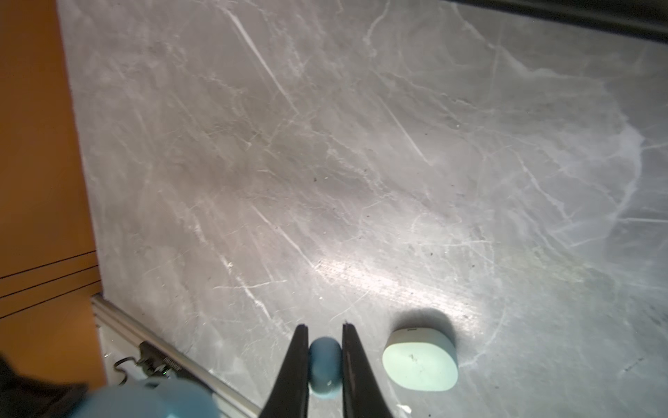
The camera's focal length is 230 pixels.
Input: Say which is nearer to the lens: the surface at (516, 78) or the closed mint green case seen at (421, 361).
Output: the surface at (516, 78)
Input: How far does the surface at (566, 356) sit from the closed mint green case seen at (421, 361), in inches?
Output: about 3.9 in
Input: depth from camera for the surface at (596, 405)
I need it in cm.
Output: about 16.4 cm
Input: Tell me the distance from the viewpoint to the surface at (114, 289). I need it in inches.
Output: about 19.4 in
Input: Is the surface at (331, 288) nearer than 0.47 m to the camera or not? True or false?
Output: true
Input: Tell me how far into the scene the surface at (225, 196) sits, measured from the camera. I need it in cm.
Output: about 29.4 cm
